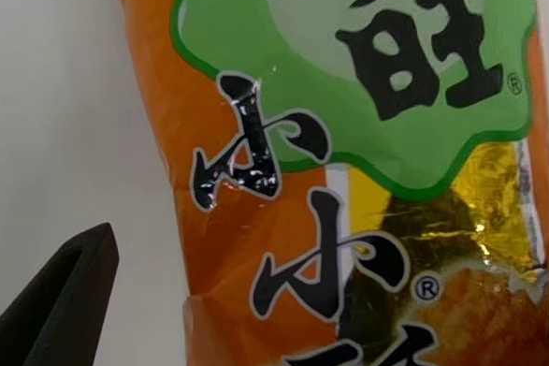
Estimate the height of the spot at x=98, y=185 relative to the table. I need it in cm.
0.0 cm.
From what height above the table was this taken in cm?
15.5 cm.
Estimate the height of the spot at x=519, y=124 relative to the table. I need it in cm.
4.0 cm.
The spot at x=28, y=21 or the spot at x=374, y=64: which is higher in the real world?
The spot at x=374, y=64.
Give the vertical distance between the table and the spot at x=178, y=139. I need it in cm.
3.9 cm.
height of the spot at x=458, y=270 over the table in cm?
4.9 cm.
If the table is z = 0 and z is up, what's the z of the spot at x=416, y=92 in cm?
4.7 cm.
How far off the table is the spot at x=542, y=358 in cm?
4.3 cm.
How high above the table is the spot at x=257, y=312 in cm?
4.5 cm.
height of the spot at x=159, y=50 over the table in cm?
4.0 cm.
